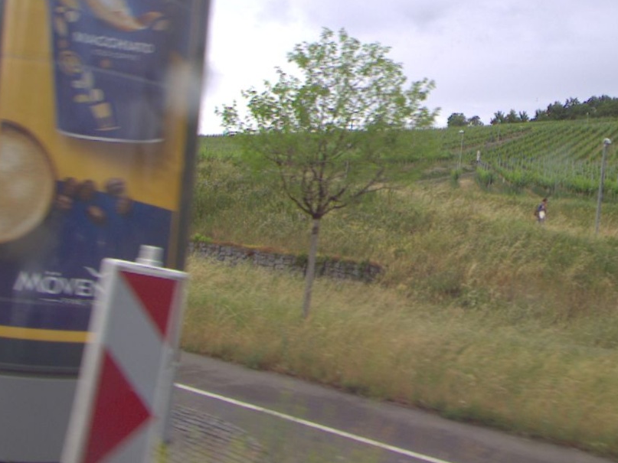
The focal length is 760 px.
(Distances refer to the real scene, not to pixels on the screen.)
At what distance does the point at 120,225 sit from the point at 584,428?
5.99m

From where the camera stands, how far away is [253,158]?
1193cm

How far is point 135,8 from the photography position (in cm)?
450

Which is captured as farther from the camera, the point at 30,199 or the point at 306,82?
the point at 306,82

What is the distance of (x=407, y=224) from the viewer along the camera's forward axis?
27.6 meters

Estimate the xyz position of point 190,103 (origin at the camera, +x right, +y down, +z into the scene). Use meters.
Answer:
(-0.71, -0.75, 4.84)

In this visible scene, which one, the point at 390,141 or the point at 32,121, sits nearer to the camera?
the point at 32,121

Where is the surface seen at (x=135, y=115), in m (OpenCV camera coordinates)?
(-0.96, -0.63, 4.51)

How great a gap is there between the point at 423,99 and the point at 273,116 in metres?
2.69

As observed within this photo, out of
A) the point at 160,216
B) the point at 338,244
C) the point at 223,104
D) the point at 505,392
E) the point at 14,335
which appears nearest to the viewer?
the point at 14,335

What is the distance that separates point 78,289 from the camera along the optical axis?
174 inches

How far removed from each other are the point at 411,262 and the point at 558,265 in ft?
15.3

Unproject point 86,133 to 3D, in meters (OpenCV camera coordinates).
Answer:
(-1.21, -0.51, 4.44)

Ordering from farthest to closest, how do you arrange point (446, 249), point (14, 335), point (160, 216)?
point (446, 249) → point (160, 216) → point (14, 335)

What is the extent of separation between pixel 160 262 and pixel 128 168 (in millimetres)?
575

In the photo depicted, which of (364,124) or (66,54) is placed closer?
(66,54)

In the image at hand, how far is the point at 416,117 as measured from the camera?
44.1 feet

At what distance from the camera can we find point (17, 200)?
4.38m

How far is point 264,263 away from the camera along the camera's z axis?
2655 centimetres

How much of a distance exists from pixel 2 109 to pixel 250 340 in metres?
7.77

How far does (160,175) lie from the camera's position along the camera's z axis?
4.65 m

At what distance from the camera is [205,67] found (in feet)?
16.3

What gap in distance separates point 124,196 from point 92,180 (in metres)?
0.19
